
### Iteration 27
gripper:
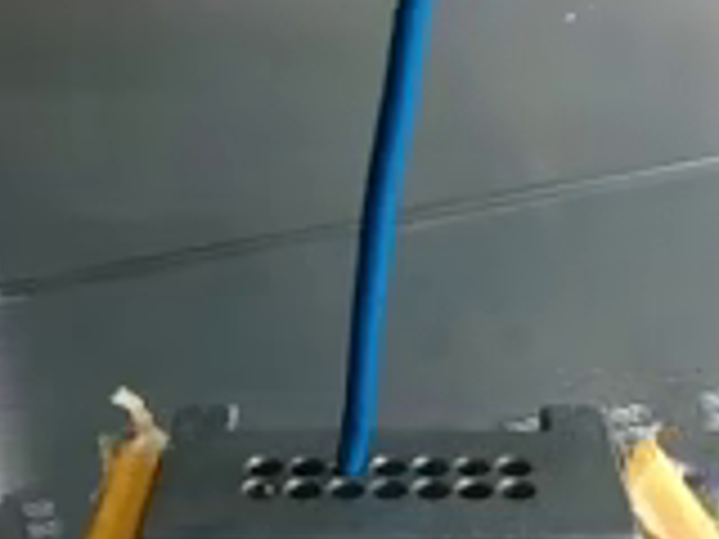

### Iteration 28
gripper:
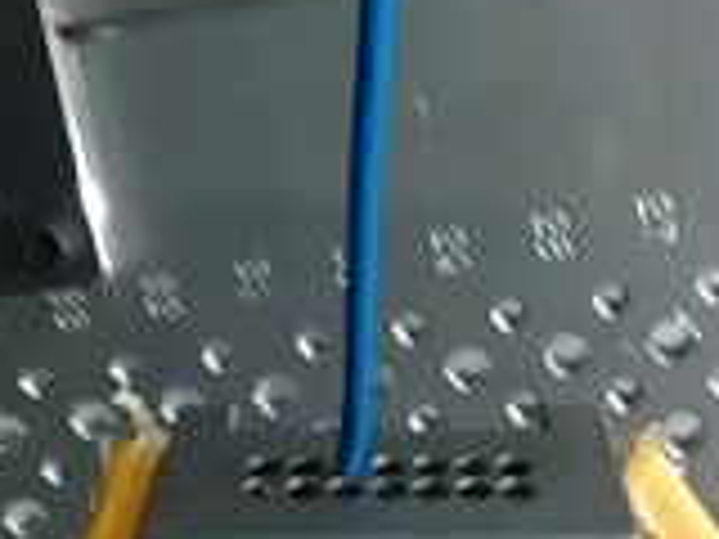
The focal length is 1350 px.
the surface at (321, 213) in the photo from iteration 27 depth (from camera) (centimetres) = 30

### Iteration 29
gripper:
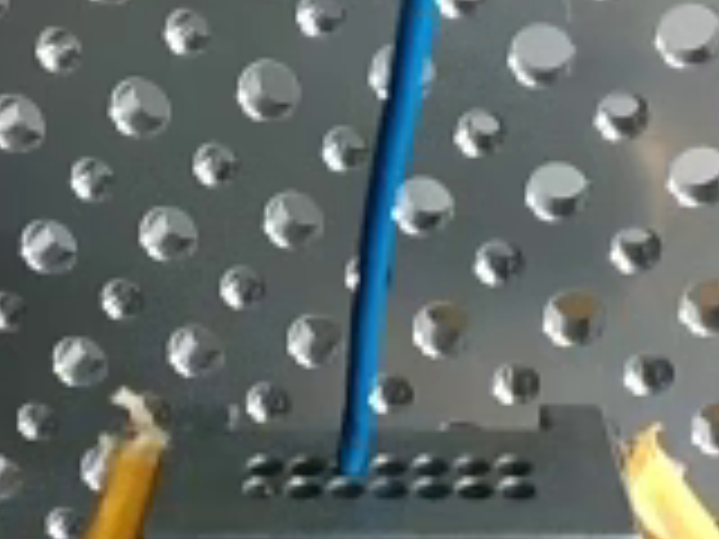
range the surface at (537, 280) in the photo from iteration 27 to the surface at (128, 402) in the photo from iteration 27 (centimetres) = 10
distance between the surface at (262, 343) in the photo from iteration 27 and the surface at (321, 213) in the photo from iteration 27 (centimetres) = 3
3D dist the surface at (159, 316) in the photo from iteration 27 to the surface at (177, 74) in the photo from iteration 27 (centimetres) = 5
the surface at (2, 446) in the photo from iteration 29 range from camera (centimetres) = 23
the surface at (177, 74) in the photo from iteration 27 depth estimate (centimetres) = 30
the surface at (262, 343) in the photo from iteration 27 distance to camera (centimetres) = 31
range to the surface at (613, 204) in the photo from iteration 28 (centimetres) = 26
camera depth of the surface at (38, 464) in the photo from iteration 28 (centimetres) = 29
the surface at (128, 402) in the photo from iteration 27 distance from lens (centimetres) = 30
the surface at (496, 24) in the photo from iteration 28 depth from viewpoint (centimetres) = 25
